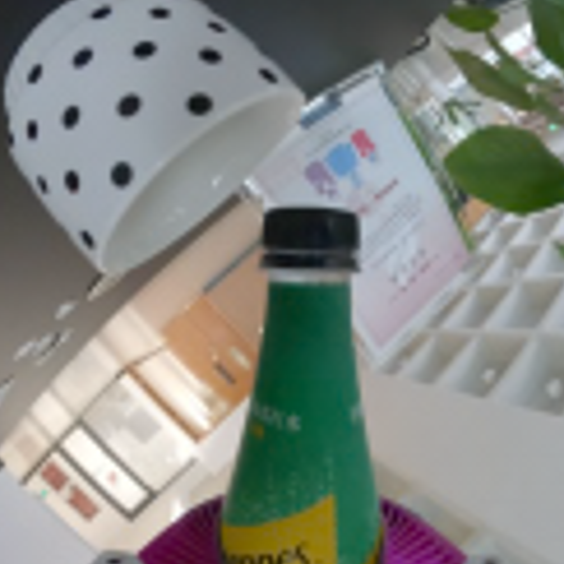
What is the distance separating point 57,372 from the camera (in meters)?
0.56

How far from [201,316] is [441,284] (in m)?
6.48

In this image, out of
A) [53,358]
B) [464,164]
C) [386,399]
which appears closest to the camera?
[53,358]

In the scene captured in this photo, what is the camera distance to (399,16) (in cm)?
32.9

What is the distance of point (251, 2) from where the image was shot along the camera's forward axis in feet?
0.57

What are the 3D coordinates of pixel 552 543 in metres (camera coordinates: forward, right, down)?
(1.738, 1.756, 1.614)

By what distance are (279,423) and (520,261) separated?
707.3 cm

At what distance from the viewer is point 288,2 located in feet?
0.64

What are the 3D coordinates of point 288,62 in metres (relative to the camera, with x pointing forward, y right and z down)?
(0.289, 0.003, -0.177)

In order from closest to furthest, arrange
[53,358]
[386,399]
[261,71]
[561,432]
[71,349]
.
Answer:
1. [261,71]
2. [53,358]
3. [71,349]
4. [561,432]
5. [386,399]

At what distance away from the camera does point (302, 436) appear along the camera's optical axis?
0.329 feet

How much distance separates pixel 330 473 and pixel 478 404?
4.15 metres

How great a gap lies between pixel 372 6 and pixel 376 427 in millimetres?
4926

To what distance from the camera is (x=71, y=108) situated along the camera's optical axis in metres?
0.09

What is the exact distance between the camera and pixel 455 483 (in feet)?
9.61

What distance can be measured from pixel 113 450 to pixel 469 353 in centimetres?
569.4

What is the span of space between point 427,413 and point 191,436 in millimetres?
4266

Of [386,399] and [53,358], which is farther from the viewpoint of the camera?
[386,399]

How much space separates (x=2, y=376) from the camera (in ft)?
1.15

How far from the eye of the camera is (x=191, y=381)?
6788 millimetres

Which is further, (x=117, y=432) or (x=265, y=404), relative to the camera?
(x=117, y=432)

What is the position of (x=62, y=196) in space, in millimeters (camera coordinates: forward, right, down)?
(101, -62, -26)
